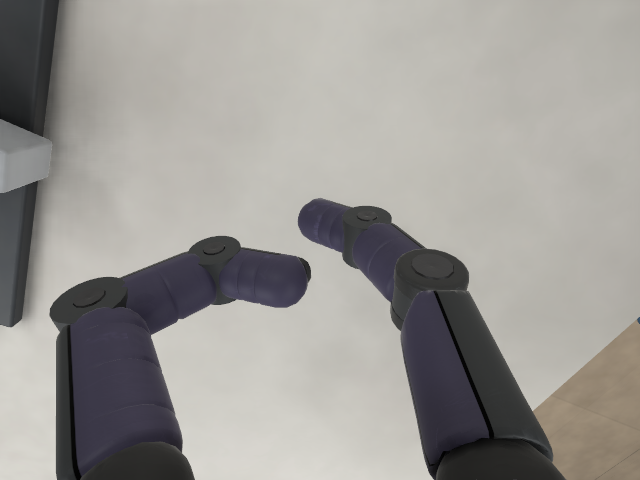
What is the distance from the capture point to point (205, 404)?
294mm

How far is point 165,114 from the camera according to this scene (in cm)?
18.9

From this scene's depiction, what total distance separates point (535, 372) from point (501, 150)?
193mm

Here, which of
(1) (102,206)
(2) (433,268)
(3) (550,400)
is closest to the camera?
(2) (433,268)

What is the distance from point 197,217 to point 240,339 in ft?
0.341

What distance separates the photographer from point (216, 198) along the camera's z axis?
210 mm

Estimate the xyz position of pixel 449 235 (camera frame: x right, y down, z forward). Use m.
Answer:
(0.086, -0.003, 0.221)

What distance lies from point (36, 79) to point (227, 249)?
0.160 meters

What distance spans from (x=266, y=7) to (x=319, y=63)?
0.119 feet

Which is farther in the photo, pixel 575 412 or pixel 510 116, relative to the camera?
pixel 575 412

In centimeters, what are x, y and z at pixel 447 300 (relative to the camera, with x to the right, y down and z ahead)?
(3.0, 1.4, 7.8)

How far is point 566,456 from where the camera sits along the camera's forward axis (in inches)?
64.45

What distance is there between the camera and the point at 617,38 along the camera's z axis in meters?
0.172

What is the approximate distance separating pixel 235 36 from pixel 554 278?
25.5cm

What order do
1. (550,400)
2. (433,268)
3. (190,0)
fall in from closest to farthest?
(433,268) < (190,0) < (550,400)

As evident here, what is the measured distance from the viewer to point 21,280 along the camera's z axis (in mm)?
230

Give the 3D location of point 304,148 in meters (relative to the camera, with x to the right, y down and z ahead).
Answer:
(-0.009, -0.054, 0.197)

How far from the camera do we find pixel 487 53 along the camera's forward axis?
175 mm

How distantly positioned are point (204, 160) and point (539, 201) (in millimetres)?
209

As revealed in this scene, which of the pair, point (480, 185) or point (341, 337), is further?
point (341, 337)

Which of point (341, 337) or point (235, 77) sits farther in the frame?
point (341, 337)

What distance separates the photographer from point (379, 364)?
0.272 meters

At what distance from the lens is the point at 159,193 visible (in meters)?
0.209
